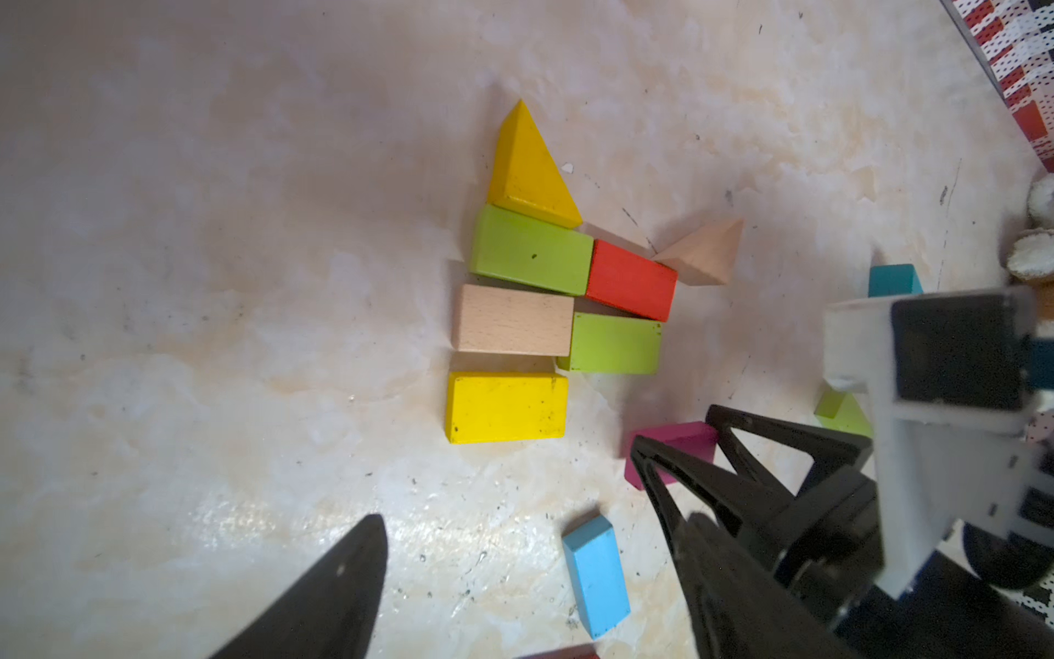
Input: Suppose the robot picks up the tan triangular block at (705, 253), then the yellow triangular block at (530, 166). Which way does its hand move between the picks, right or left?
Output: left
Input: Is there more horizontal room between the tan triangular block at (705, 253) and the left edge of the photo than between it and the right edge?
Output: yes
